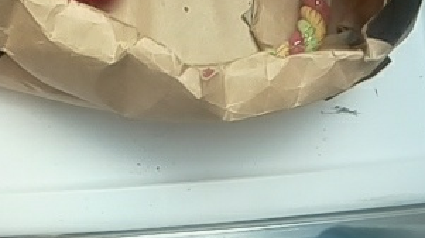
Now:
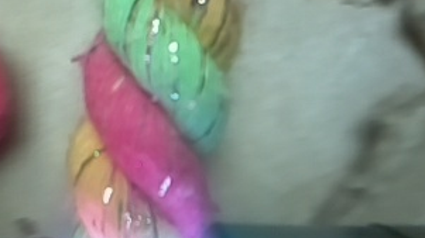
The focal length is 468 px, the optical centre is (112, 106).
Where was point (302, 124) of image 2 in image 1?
out of view
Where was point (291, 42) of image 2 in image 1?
out of view
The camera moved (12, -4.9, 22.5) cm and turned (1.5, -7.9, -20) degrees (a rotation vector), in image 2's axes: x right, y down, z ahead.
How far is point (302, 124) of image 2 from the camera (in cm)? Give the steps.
Same point in image 1: out of view, so can't triangulate
Depth: about 7.6 cm
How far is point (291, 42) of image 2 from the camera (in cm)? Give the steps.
Same point in image 1: out of view, so can't triangulate
Depth: about 7.8 cm
